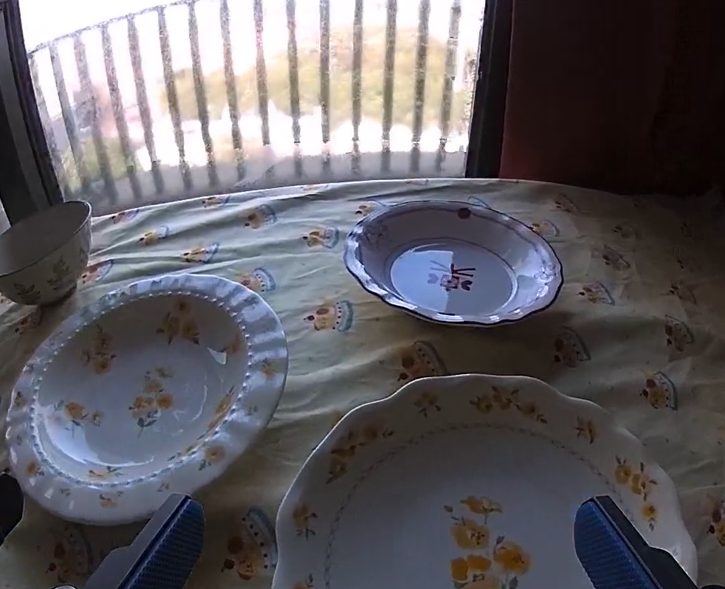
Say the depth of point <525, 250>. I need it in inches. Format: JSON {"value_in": 15.2}
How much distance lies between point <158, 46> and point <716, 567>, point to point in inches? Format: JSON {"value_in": 33.6}
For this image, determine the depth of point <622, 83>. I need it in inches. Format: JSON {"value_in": 17.5}
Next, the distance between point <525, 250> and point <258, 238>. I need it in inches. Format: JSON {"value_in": 10.0}
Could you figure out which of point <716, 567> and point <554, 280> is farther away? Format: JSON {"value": "point <554, 280>"}
